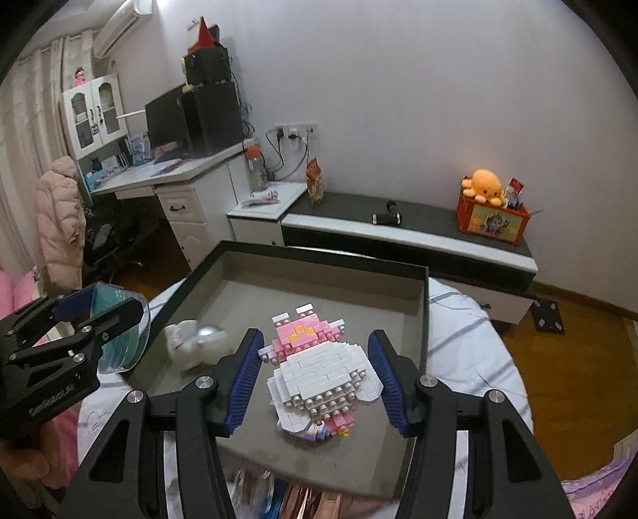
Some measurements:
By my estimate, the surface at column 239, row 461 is 136 mm from the camera.
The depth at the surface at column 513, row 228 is 793 mm.
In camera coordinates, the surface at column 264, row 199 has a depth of 1132 mm.
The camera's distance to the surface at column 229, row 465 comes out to 160 mm.
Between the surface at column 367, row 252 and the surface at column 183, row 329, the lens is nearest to the surface at column 183, row 329.
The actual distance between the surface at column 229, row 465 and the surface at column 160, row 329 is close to 167 mm.
